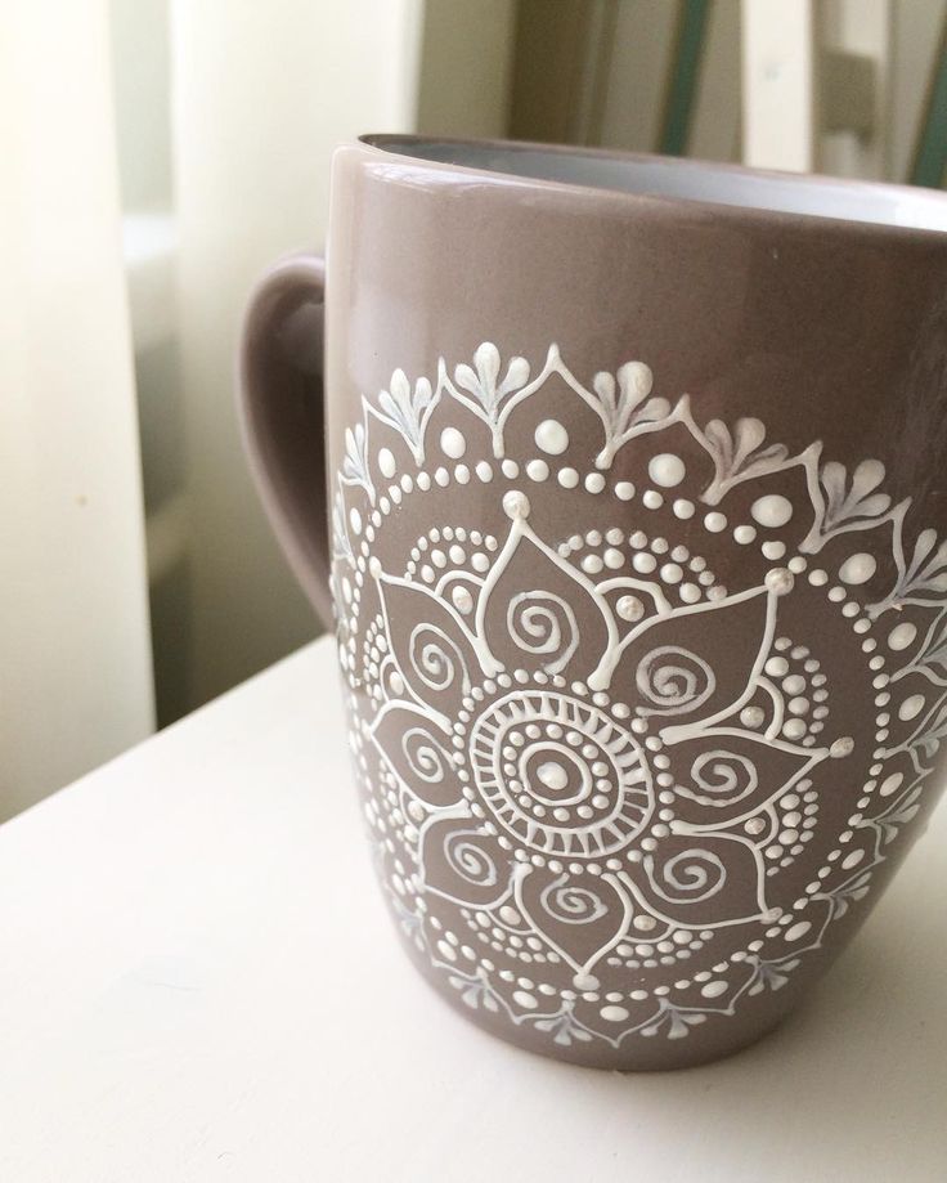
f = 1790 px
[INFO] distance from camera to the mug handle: 25.9 cm
